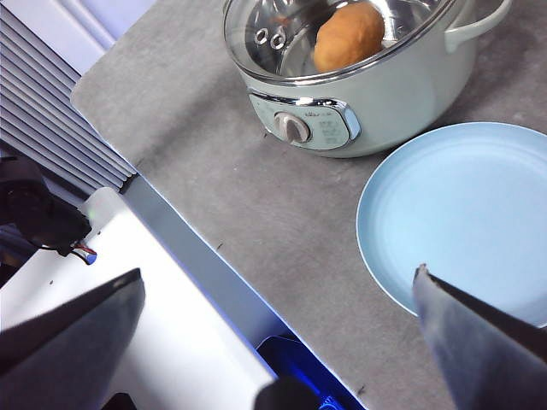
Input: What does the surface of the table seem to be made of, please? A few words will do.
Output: Grey stone or laminate
Input: What distance is the surface at <497, 357> from the camera at? A rough figure will do. Reply in plain English.
Output: That's 91 mm.
Input: Camera-to-plate seen at <466, 218> range? A rough figure will do. Reply in plain English.
Output: Close to 356 mm.
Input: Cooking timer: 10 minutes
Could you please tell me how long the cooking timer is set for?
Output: The cooking timer is set for 10 minutes.
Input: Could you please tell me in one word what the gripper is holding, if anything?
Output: Nothing
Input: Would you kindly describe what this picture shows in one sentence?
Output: Two gripper fingers reach over a grey tabletop holding a light blue plate and a pale electric pot with a brown, rounded item inside.
Input: What depth does the camera see the surface at <255, 14> at? A rough figure will do. Reply in plain English.
Output: The depth is 443 mm.
